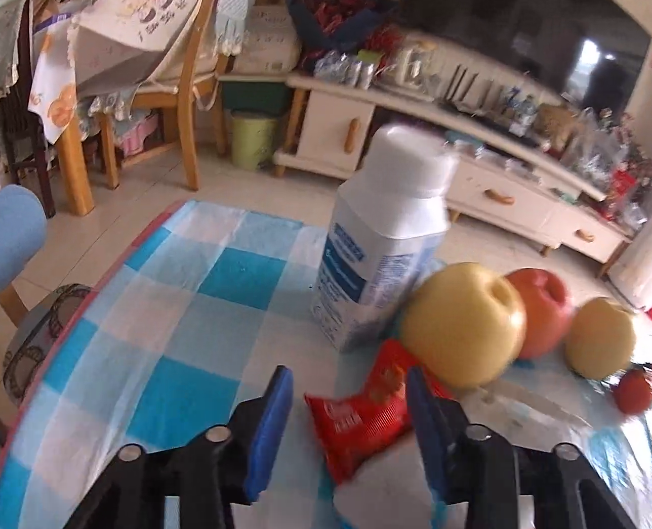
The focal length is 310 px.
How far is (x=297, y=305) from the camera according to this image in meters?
0.225

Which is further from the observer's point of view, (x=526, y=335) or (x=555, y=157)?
(x=555, y=157)

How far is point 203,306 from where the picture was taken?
209mm

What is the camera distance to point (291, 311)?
22.0 centimetres

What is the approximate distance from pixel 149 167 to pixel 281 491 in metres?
1.518

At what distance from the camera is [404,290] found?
0.564 feet

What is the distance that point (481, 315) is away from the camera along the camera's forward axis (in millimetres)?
154

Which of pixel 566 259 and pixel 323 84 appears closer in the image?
pixel 323 84

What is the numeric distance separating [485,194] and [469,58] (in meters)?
0.647

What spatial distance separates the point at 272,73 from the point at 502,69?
3.293 feet

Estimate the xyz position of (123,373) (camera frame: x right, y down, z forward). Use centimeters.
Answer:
(-13.0, 6.4, 15.7)

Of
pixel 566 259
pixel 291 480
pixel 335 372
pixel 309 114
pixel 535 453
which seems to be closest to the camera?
pixel 535 453

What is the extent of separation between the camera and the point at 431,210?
14.1 centimetres

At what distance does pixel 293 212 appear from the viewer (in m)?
1.130

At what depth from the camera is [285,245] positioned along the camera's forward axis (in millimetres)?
273

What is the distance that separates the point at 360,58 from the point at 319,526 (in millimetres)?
1315

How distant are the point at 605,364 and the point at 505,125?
119.7cm

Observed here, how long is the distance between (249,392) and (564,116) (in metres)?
1.639

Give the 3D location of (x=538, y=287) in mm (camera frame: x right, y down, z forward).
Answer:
(157, 14, 192)

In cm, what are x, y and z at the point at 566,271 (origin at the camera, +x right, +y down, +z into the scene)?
(118.6, 0.5, 121.0)

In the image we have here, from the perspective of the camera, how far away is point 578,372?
8.16 inches

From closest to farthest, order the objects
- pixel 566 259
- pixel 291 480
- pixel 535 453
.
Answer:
pixel 535 453, pixel 291 480, pixel 566 259

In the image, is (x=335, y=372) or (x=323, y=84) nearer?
(x=335, y=372)
